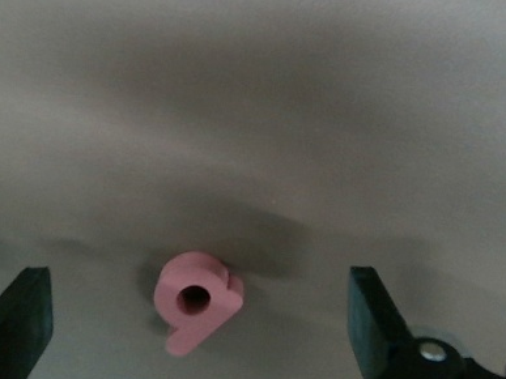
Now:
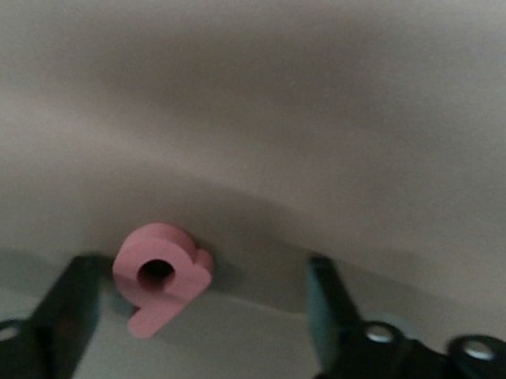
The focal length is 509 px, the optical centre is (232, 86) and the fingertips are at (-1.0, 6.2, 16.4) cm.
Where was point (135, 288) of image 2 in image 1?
[173, 310]
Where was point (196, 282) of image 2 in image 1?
[229, 306]
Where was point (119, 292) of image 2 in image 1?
[159, 314]
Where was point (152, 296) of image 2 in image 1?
[189, 318]
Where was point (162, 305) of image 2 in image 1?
[198, 326]
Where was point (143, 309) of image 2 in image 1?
[180, 329]
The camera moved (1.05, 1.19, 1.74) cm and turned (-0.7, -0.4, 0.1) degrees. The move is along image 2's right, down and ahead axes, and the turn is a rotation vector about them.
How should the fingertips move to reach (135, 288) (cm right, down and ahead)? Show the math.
Same point in image 1: (173, 310)
Lens distortion: small
With the camera's turn undone = (173, 310) rotated by (0.7, 0.4, -0.1) degrees = (177, 303)
Parallax in x = 177 − 135 = 42 px
Pixels from centre = 177 − 232 = -55 px
Depth = (focal length × move right − pixels from centre × move ahead) ÷ parallax = (509 × 1.05 − (-55) × 1.74) ÷ 42 = (534.45 − (-95.7)) ÷ 42 = 630.15 ÷ 42 = 15.0 cm
Right of the camera = (x − centre x) × depth ÷ focal length = (135 − 232) × 15.0 ÷ 509 = -2.9 cm
Down from the camera = (y − centre y) × depth ÷ focal length = (288 − 86) × 15.0 ÷ 509 = 6.0 cm
From the fingertips = (right, down, depth) − fingertips = (-2.9, 6.0, 15.0) − (-1.0, 6.2, 16.4) = (-1.9, -0.2, -1.4) cm
Is that point where the fingertips would close? yes
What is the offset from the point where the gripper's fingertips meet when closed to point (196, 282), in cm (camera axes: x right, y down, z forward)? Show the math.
Same point in image 1: (229, 306)
Lens distortion: small
With the camera's turn undone = (229, 306) rotated by (0.7, 0.4, -0.1) degrees = (233, 299)
Parallax in x = 233 − 196 = 37 px
Pixels from centre = 233 − 232 = 1 px
Depth = (focal length × move right − pixels from centre × move ahead) ÷ parallax = (509 × 1.05 − 1 × 1.74) ÷ 37 = (534.45 − 1.74) ÷ 37 = 532.71 ÷ 37 = 14.4 cm
Right of the camera = (x − centre x) × depth ÷ focal length = (196 − 232) × 14.4 ÷ 509 = -1.0 cm
Down from the camera = (y − centre y) × depth ÷ focal length = (282 − 86) × 14.4 ÷ 509 = 5.5 cm
From the fingertips = (right, down, depth) − fingertips = (-1.0, 5.5, 14.4) − (-1.0, 6.2, 16.4) = (0.0, -0.7, -2.0) cm
Is that point where the fingertips would close? yes
